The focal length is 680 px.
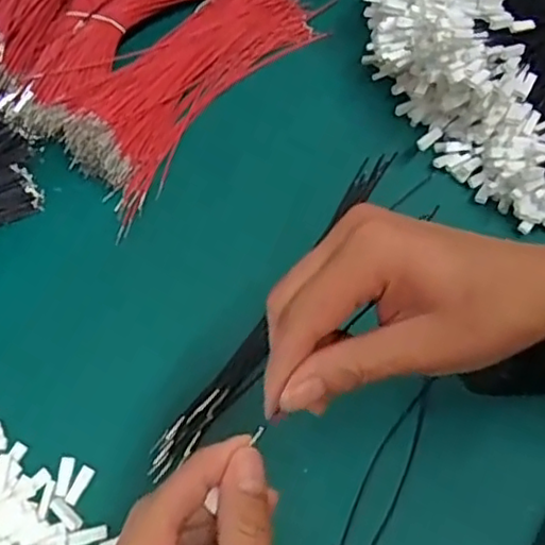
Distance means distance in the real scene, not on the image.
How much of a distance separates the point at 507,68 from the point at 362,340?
268mm

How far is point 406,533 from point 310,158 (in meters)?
0.249

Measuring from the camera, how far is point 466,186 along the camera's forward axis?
47.9 centimetres

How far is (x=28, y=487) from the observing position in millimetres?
384

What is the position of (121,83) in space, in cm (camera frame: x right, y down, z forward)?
(-11.3, -14.2, 49.3)

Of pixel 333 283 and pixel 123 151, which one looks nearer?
pixel 333 283

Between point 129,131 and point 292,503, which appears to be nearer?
point 292,503

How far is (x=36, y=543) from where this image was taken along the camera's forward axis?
14.63 inches

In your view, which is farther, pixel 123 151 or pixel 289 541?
pixel 123 151

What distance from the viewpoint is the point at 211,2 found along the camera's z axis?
0.555 meters

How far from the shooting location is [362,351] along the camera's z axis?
10.74 inches

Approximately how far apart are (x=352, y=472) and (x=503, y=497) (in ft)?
0.267

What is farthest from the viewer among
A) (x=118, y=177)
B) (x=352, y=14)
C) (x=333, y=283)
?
(x=352, y=14)

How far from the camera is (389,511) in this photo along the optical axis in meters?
0.387

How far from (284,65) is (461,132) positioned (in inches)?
5.97

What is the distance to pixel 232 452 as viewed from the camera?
0.268 m

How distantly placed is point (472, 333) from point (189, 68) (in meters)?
0.337

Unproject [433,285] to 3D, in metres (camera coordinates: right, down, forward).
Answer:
(0.061, 0.004, 0.260)

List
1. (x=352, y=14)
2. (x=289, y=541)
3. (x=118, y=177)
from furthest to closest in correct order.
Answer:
(x=352, y=14)
(x=118, y=177)
(x=289, y=541)

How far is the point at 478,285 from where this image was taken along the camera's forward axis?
0.266 m

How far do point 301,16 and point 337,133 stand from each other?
0.127m

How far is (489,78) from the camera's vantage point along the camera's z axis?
443mm

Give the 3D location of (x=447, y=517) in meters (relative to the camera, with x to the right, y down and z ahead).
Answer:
(0.093, 0.128, 0.387)
